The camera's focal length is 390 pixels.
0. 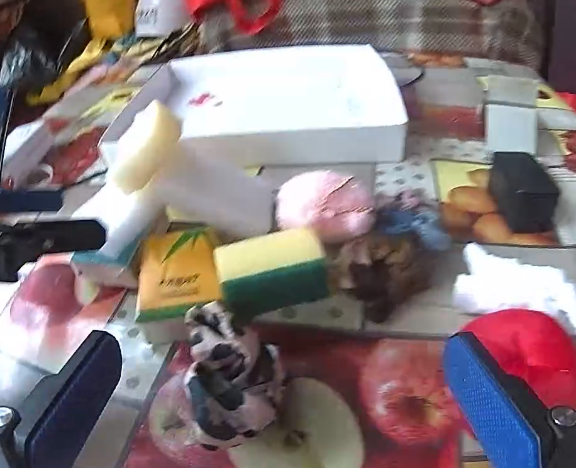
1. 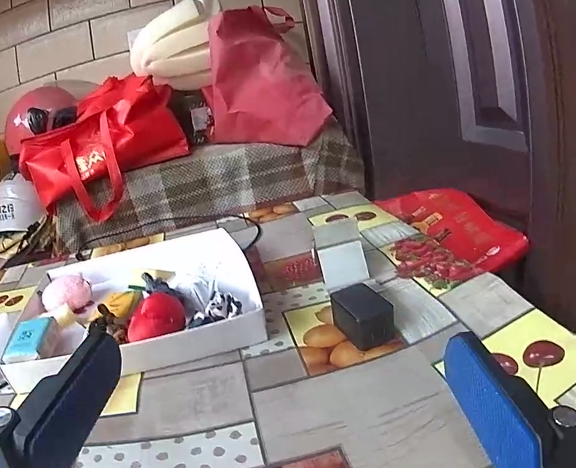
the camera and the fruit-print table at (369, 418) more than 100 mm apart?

yes

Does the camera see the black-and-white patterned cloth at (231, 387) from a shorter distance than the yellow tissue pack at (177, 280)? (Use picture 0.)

yes

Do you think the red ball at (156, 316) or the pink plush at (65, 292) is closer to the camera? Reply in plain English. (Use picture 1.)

Closer: the red ball

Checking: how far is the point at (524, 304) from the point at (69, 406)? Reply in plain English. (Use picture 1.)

Approximately 389 mm.

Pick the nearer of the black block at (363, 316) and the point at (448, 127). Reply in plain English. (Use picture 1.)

The black block at (363, 316) is closest.

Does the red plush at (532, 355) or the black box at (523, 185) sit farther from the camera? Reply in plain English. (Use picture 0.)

The black box is the more distant one.

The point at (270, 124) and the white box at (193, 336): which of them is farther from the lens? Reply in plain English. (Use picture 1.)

The point at (270, 124), by depth.

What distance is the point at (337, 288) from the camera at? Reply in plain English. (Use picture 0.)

Around 238 mm.

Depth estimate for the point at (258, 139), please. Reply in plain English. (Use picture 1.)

The camera is 824 mm from the point at (258, 139).

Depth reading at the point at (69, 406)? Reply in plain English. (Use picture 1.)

The camera is 76 mm from the point at (69, 406).

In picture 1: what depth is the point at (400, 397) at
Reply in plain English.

Depth: 285 mm.

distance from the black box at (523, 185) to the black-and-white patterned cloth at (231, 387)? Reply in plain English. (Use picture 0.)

Roughly 239 mm in a straight line.

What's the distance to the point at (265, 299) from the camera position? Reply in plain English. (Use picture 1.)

Around 469 mm.

